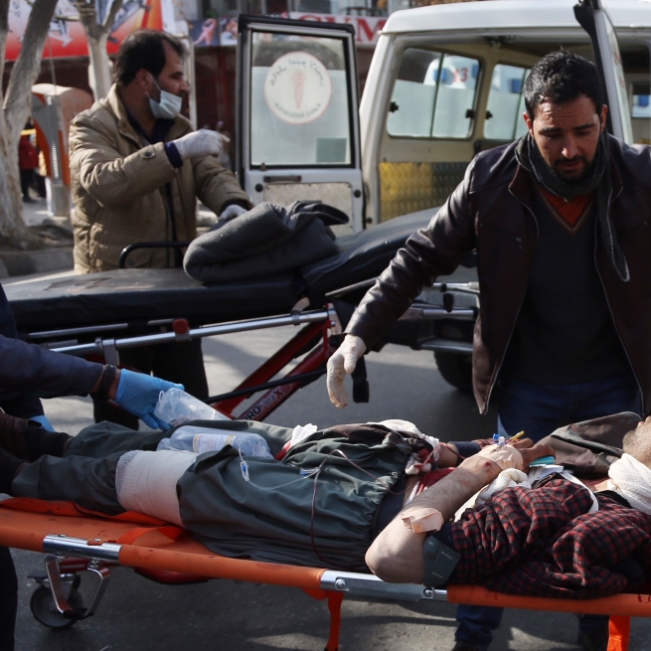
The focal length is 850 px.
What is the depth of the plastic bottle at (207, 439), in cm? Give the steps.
Endpoints: (158, 445), (272, 455)
Physical size: about 37.1 cm
Apparent size = sqrt((272 - 158)^2 + (455 - 445)^2) = 114 px
Depth = focal length * physical size / apparent size = 850 * 37.1 / 114 = 276.6 cm
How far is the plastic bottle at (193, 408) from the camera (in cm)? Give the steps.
Endpoints: (171, 388), (226, 420)
Physical size: about 21.5 cm
Apparent size = sqrt((226 - 171)^2 + (420 - 388)^2) = 64 px
Depth = focal length * physical size / apparent size = 850 * 21.5 / 64 = 285.5 cm
